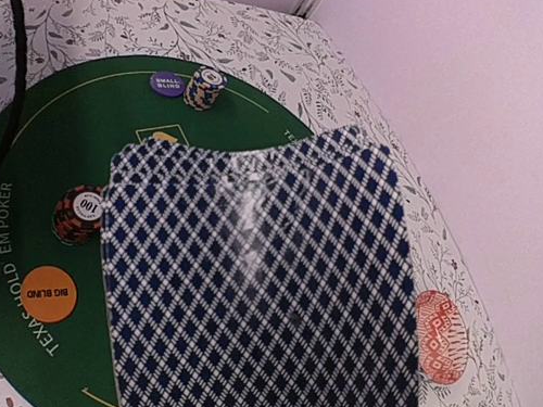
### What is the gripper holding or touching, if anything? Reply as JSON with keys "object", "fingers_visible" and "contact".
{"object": "blue-and-white checkered playing cards", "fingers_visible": false, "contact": "probably held, since the cards are right in front of the camera, but no grip is visible"}

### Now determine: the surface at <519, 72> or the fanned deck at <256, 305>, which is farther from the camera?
surface at <519, 72>

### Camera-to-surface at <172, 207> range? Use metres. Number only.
0.071

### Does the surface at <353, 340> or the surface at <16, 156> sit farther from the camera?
surface at <16, 156>

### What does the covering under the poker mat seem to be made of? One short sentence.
It looks like printed fabric or a vinyl tablecloth.

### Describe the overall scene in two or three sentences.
Blue-and-white checkered card backs fill much of the view, in front of a green Texas Hold'em poker mat. Stacks of chips and the purple small blind and orange big blind markers sit on the mat. The mat is on a white surface with a leafy print, and a red patterned object lies off to the right.

